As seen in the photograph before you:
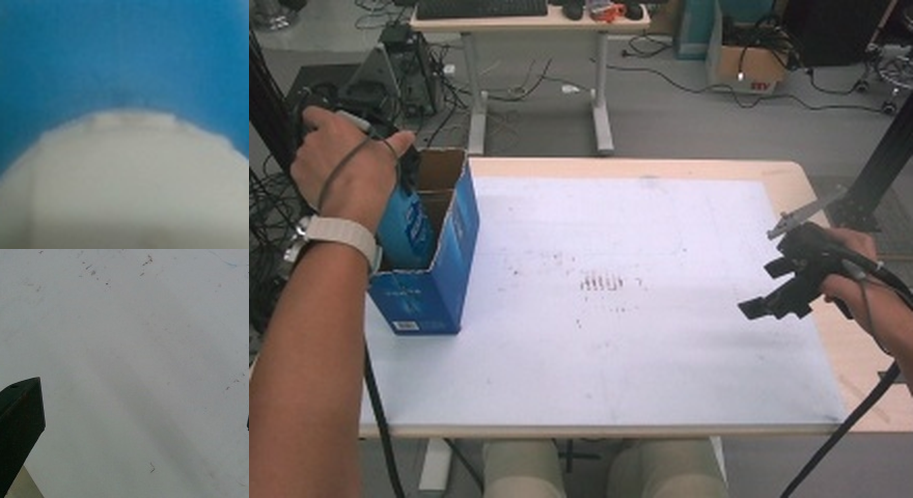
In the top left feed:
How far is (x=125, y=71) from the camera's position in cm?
6.9

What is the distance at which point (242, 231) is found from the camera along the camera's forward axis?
0.06 meters

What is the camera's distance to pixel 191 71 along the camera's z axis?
7.2 cm

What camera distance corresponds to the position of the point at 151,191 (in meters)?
0.06

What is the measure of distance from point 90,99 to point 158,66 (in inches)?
0.41

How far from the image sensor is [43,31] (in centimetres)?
7.2

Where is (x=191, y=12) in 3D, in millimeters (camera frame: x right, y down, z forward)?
(9, -16, 75)

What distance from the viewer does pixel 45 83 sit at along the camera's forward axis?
0.07 meters

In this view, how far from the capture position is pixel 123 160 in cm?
6.0

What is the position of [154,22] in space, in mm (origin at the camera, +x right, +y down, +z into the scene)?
(4, -15, 72)

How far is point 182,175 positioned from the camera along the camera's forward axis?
0.06 m

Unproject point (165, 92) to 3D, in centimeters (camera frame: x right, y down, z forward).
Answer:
(0.5, -0.4, 6.9)

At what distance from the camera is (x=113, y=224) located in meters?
0.06
